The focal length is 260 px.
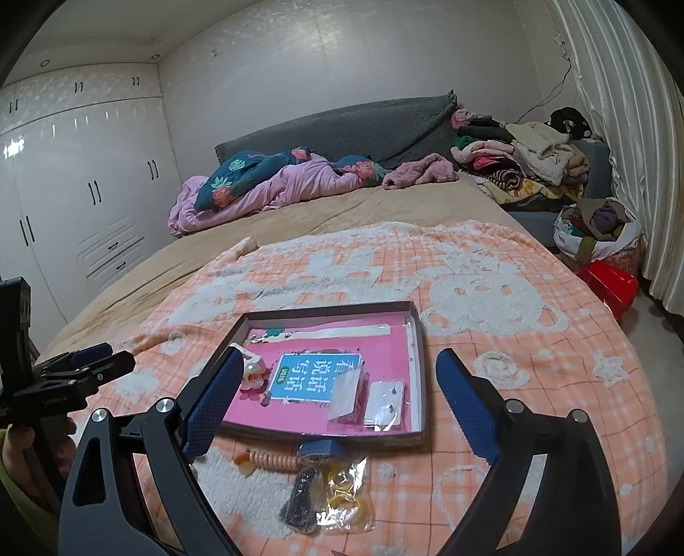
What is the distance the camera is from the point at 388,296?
487 mm

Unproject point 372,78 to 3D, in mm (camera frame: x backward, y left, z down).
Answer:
(-1678, -270, -1670)

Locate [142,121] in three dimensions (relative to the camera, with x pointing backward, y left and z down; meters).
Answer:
(-1.818, 2.120, -1.722)

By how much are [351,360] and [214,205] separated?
1496 millimetres

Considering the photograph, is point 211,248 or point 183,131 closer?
point 211,248

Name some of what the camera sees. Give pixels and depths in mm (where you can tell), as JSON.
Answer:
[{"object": "tan bed", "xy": [342, 210]}, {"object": "blue card", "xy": [314, 377], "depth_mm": 337}, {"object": "red box", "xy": [609, 285]}, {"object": "shallow pink-lined tray", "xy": [417, 338], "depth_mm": 339}, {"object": "peach coil tie", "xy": [274, 461]}]

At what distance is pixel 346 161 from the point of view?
1509mm

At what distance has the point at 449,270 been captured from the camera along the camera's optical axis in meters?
0.522

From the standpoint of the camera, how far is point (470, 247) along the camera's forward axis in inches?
22.84

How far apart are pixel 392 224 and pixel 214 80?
2585 millimetres

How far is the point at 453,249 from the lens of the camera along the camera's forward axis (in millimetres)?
600

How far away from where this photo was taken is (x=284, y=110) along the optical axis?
196.1 cm

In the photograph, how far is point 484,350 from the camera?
0.311 m

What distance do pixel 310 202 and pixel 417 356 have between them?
4.243 feet

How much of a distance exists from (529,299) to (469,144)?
1375 mm

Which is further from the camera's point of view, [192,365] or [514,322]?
[192,365]

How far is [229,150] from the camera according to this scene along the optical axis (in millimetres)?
2106

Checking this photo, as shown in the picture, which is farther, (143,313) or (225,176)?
(225,176)
